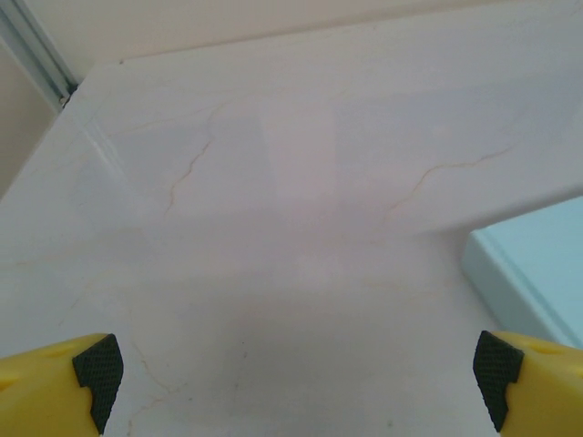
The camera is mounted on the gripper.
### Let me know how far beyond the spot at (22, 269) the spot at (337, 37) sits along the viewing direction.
Depth difference is 17.3 centimeters.

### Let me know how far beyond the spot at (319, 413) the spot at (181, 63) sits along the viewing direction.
Depth difference is 28.8 centimeters.

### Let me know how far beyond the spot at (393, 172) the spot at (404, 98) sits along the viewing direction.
Depth difference is 6.1 centimeters.

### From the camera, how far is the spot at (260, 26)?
48.7 centimeters from the camera.

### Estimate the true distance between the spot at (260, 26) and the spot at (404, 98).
About 24.8 centimeters, straight-line.

